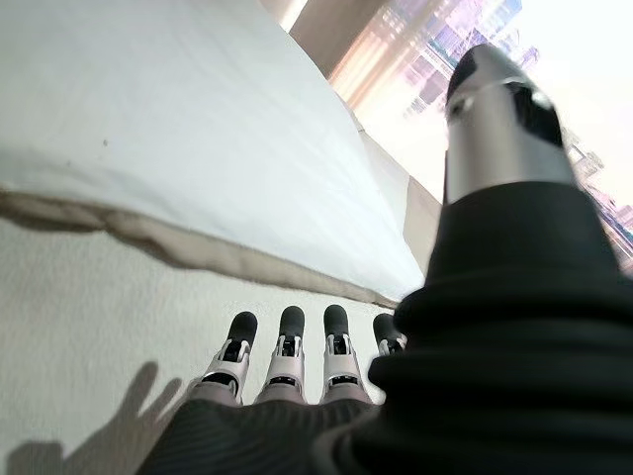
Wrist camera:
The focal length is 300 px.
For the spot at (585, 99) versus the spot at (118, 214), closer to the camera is the spot at (118, 214).
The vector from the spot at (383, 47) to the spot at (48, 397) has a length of 306.8cm.
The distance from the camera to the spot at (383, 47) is 263.6cm.
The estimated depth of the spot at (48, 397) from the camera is 29.6cm.
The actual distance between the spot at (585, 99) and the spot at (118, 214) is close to 299.8cm.
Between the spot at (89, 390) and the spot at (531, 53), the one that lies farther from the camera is the spot at (531, 53).
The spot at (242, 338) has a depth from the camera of 14.9cm.
